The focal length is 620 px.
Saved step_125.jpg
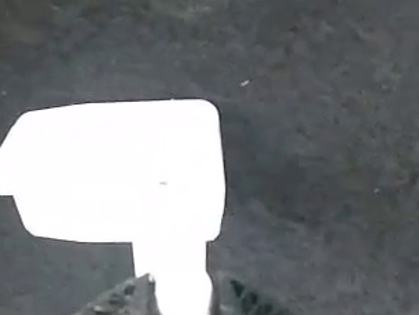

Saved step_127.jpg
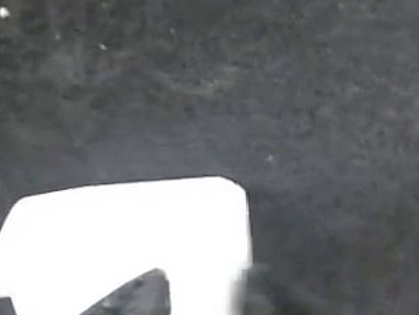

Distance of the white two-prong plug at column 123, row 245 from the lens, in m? 0.130
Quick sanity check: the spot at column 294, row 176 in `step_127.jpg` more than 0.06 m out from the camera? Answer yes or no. yes
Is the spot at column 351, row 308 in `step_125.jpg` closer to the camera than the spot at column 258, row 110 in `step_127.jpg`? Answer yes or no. no
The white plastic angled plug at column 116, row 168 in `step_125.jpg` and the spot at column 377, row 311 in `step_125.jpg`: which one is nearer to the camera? white plastic angled plug at column 116, row 168 in `step_125.jpg`
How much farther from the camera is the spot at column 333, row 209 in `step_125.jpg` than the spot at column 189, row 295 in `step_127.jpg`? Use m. 0.027
